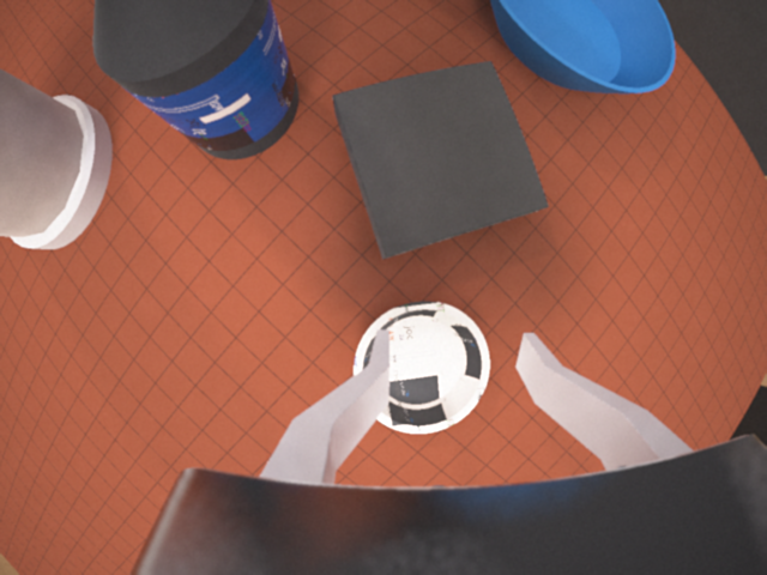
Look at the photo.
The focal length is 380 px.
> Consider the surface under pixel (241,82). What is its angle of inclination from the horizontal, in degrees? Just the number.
90
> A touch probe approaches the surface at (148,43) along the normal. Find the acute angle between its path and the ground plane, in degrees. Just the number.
35
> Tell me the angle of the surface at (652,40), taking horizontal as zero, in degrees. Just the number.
67
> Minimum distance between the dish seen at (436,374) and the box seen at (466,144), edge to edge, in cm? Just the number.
2.1
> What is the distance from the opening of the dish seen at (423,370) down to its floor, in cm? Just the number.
1.4
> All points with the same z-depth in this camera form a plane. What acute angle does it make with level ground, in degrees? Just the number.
4
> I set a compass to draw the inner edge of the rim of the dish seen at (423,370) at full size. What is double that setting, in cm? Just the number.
5.2
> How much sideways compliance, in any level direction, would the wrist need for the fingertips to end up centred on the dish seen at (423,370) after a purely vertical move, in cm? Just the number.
1.6
